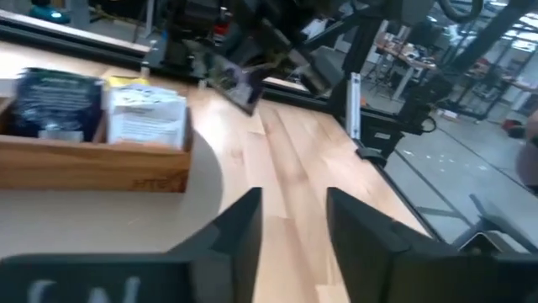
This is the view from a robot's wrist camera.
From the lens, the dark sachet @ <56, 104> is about 25.0 centimeters away.
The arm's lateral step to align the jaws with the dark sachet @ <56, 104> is 21.0 centimeters to the left.
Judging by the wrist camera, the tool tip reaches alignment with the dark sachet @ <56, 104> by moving up.
